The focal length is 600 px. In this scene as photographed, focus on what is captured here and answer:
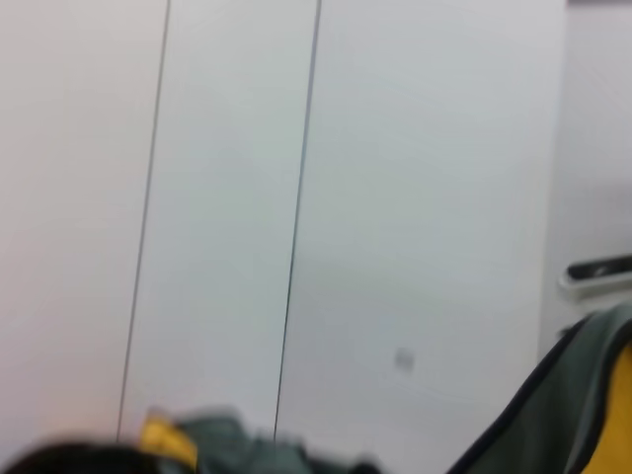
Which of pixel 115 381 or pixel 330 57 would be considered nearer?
pixel 115 381

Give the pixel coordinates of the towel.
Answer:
[592, 405]

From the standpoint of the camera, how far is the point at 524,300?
906 millimetres

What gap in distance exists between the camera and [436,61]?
939 mm

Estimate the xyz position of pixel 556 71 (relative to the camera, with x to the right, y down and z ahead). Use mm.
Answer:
(373, -255, 916)

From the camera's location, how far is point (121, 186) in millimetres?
605

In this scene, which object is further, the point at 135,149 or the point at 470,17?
the point at 470,17

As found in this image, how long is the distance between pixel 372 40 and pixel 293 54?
13.8cm

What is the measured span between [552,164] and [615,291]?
56.1cm

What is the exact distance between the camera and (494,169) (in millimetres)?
922

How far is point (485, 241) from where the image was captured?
36.16 inches

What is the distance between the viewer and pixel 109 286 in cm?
60.0

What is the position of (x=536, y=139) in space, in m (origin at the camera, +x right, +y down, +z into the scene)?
(0.343, -0.152, 0.916)

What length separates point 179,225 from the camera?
2.267ft

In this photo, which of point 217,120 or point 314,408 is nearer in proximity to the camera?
point 217,120

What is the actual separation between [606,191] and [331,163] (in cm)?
75.6

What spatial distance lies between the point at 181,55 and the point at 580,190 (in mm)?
1049

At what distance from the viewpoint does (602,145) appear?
138.4 centimetres
